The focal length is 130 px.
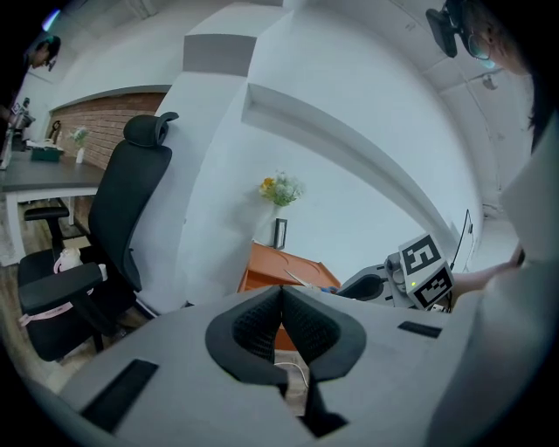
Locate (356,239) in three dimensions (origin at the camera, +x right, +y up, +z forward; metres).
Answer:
(0.588, -0.128, 0.952)

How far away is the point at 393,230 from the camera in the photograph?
100.0cm

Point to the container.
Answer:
[280, 266]

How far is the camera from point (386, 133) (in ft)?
2.26

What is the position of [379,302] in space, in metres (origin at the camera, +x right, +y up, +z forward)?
(0.162, -0.132, 0.170)

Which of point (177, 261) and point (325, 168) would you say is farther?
point (325, 168)

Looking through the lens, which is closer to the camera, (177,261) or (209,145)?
(209,145)

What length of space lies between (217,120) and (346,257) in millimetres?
1208

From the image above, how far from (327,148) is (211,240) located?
1.01m

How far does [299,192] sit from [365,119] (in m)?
0.73

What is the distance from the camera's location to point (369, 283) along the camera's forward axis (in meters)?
0.22

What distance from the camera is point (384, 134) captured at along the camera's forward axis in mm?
688

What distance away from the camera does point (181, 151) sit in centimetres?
50.6

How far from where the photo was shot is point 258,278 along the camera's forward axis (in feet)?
1.03

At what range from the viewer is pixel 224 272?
853 mm

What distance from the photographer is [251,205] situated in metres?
0.81

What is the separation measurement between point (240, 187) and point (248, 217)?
0.20m

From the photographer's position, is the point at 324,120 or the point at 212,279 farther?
the point at 212,279
